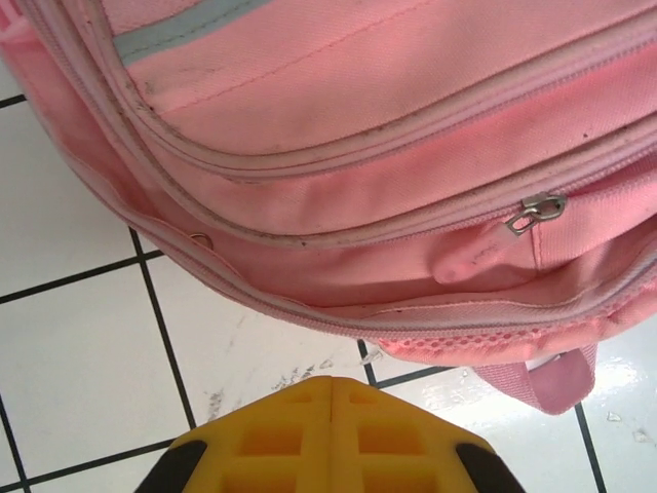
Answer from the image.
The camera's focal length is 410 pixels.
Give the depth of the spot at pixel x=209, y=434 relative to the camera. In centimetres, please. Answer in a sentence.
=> In camera coordinates, the spot at pixel x=209, y=434 has a depth of 6.6 cm.
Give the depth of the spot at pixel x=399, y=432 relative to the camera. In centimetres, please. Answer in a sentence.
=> In camera coordinates, the spot at pixel x=399, y=432 has a depth of 7.2 cm.
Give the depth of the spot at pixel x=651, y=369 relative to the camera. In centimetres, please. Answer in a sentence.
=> In camera coordinates, the spot at pixel x=651, y=369 has a depth of 20.7 cm.
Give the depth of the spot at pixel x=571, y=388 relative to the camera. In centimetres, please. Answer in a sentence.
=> In camera coordinates, the spot at pixel x=571, y=388 has a depth of 20.7 cm.
